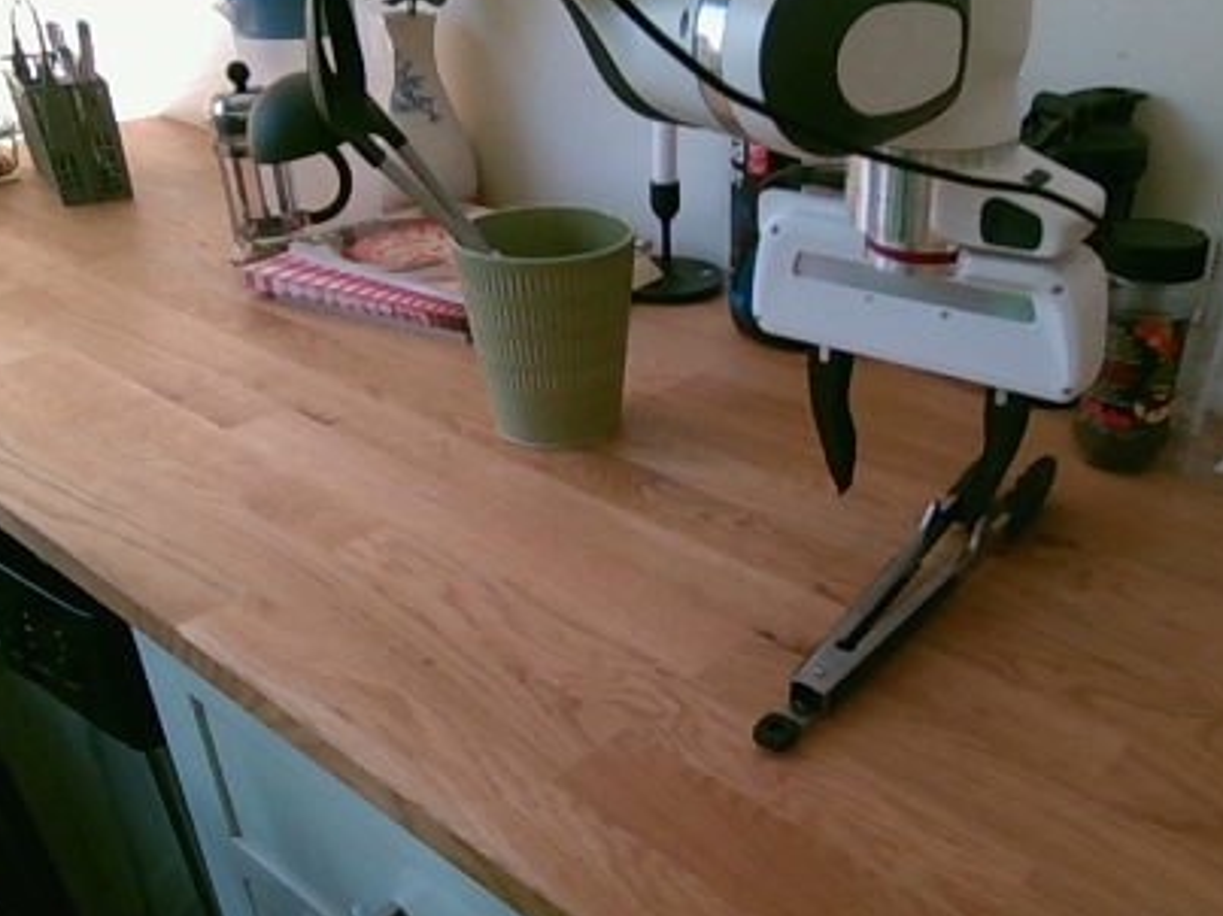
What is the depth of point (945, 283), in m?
0.620
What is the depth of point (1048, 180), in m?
0.584
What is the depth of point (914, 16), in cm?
49.5
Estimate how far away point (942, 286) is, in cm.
62.1
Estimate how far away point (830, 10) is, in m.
0.476
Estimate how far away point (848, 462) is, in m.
0.723
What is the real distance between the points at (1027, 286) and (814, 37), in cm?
17.8
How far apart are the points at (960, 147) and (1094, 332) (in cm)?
11.3
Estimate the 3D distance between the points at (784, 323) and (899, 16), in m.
0.218
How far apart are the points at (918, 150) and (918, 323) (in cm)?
9.9
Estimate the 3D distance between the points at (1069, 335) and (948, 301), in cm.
6.8
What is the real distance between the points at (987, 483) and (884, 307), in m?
0.114
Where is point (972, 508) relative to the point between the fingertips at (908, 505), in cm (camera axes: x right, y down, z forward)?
3.0, 0.3, -3.8
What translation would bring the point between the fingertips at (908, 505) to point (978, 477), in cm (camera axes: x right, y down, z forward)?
3.2, -1.4, -4.9
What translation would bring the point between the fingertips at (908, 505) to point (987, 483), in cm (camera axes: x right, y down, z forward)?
3.6, -1.1, -5.1
